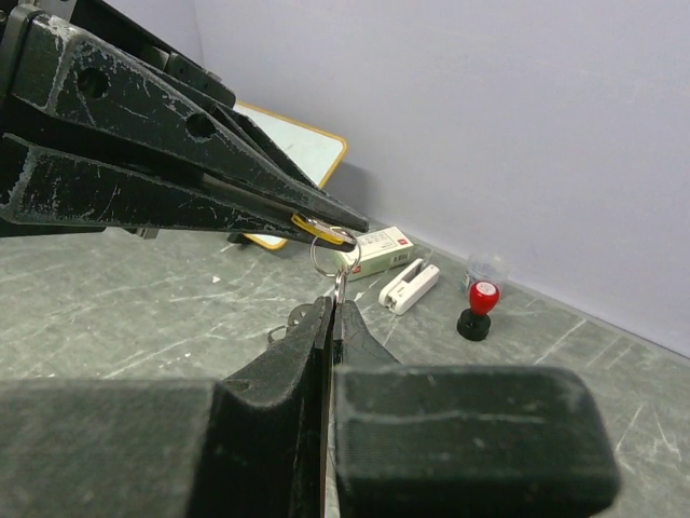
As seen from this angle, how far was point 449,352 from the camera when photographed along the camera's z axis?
531 millimetres

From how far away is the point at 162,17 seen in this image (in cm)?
74.2

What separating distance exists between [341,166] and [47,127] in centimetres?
67.5

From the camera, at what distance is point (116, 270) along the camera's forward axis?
0.609 meters

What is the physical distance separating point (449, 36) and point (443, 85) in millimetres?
63

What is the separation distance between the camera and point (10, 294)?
0.559m

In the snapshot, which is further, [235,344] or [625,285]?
[625,285]

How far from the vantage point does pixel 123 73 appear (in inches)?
4.36

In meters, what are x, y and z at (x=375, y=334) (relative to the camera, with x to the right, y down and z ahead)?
(0.029, 0.100, 0.547)

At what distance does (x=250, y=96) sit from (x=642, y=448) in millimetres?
808

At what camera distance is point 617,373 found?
1.707 ft

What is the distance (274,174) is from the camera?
0.498ft

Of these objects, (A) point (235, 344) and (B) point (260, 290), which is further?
(B) point (260, 290)

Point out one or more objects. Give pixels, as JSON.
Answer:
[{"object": "small ring", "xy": [329, 255]}]

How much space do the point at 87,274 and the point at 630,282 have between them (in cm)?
75.3

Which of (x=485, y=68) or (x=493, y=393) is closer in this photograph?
(x=493, y=393)

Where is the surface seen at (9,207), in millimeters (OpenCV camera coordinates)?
(-86, -12, 105)

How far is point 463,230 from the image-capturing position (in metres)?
0.685
